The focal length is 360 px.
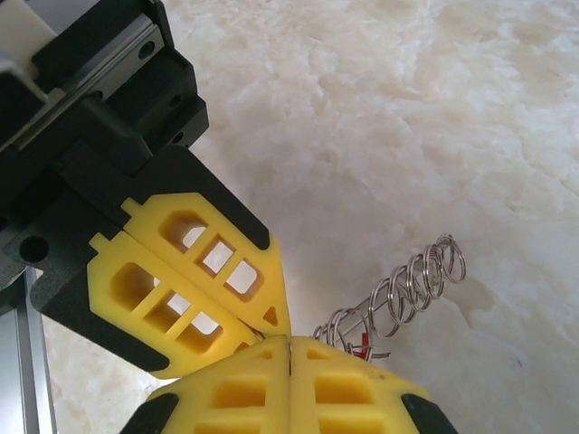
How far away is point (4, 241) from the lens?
0.287 ft

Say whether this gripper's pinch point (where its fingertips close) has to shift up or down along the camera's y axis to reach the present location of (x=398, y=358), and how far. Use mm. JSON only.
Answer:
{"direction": "down", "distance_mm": 51}

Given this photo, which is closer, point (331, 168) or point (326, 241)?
point (326, 241)

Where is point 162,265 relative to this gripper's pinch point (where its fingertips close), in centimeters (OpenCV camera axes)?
(-3.4, -2.4, 0.1)

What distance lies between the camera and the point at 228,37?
415 mm

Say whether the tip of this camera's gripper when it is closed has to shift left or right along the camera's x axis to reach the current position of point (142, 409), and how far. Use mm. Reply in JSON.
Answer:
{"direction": "left", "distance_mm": 26}

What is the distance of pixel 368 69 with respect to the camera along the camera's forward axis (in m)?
0.35

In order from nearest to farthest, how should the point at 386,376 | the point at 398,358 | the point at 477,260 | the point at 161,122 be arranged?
the point at 386,376, the point at 161,122, the point at 398,358, the point at 477,260

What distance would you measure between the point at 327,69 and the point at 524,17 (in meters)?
0.20

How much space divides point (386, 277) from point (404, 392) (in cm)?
18.9

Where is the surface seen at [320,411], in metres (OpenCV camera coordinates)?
(0.005, 0.032, 0.060)

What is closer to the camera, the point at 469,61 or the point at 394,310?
the point at 394,310

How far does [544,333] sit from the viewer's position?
0.21 metres

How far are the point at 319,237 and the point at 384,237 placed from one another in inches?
1.89

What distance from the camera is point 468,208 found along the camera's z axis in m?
0.26

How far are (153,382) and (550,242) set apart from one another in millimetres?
285

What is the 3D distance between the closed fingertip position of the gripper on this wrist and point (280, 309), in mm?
19

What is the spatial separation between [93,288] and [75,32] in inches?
2.52

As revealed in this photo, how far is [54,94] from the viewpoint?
87 millimetres

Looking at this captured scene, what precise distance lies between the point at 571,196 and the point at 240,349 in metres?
0.27

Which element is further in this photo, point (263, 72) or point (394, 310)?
point (263, 72)

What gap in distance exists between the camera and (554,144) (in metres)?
0.28

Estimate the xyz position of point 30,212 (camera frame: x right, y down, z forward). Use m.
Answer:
(-0.064, -0.002, 0.087)

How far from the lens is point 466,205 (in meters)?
0.26

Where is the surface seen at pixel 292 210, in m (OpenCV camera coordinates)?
(0.002, -0.009, 0.286)

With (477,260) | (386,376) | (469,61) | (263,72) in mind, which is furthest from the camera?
(263,72)

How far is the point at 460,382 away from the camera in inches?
8.23
